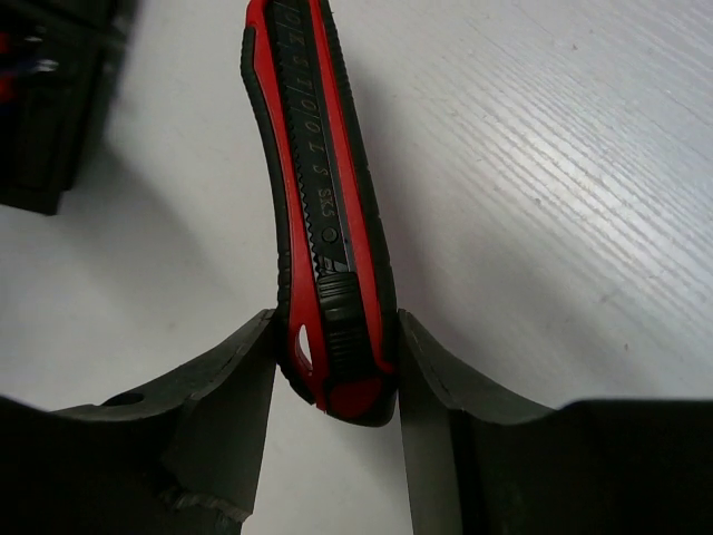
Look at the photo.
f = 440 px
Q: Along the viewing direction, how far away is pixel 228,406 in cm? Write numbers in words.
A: nine centimetres
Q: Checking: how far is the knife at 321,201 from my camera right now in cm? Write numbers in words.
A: thirteen centimetres
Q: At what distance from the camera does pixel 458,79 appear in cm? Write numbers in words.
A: twenty centimetres
